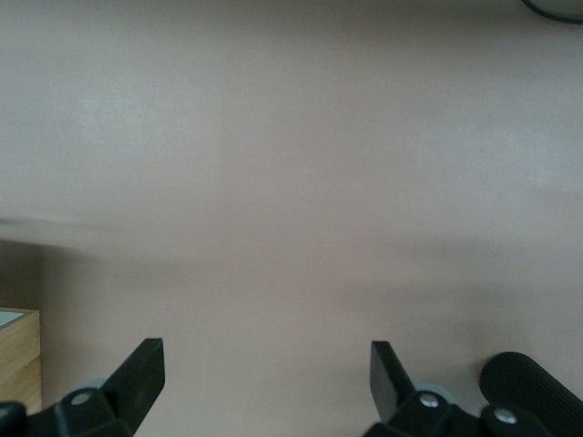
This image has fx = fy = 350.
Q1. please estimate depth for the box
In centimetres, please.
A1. 51.3 centimeters.

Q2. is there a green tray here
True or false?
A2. False.

